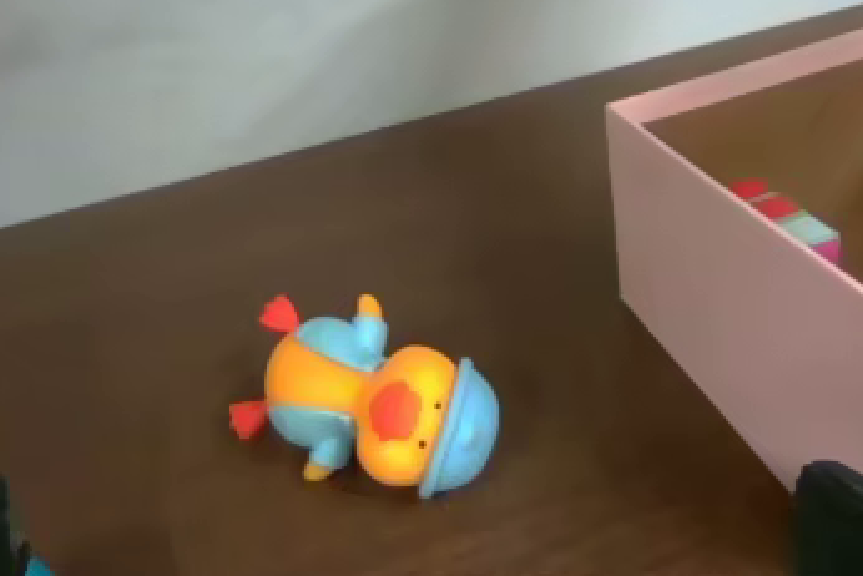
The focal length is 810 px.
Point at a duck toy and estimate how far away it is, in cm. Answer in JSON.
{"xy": [395, 410], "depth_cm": 29.1}
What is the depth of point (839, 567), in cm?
8.5
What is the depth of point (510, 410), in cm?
34.3
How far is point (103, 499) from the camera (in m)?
0.344
